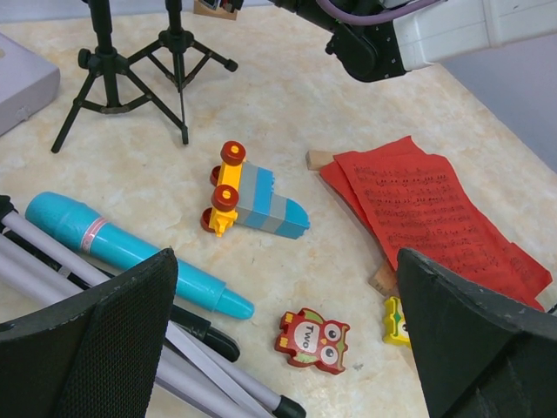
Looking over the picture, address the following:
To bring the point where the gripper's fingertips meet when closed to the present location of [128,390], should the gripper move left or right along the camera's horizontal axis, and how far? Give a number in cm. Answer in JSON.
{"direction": "left", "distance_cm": 4.5}

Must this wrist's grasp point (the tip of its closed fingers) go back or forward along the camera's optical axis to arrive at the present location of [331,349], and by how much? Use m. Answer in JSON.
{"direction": "forward", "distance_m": 0.219}

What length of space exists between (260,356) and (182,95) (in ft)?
1.21

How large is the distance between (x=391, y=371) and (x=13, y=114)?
19.92 inches

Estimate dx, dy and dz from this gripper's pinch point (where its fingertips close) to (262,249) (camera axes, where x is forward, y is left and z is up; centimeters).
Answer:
(28.5, 2.2, -2.7)

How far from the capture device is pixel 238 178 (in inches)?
16.71

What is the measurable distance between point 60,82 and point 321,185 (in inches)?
14.66

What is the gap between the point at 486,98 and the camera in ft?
2.57

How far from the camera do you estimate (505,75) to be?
2.422ft

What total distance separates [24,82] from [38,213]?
0.592ft

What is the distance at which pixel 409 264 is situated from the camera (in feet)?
0.43

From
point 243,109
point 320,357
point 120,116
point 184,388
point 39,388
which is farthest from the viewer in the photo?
point 243,109

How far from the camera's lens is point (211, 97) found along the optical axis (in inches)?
21.81

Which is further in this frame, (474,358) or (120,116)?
(120,116)

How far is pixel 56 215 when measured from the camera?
1.159 ft

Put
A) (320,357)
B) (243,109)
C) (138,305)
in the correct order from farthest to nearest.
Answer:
(243,109) → (320,357) → (138,305)

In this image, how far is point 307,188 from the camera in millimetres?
501

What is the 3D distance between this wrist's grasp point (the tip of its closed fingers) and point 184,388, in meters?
0.19

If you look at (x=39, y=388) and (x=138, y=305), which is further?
(x=138, y=305)

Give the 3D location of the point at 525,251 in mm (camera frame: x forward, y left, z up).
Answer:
(534, -359, -61)

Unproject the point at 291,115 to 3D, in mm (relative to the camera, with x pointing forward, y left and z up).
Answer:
(574, -20, 143)

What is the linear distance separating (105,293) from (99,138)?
0.42m

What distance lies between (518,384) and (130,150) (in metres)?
0.47

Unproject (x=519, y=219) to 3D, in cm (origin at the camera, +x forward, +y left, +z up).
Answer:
(56.7, -37.2, -1.7)

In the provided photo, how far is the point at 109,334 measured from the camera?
0.09m

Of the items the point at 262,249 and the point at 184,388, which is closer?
the point at 184,388

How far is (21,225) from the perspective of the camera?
12.36 inches
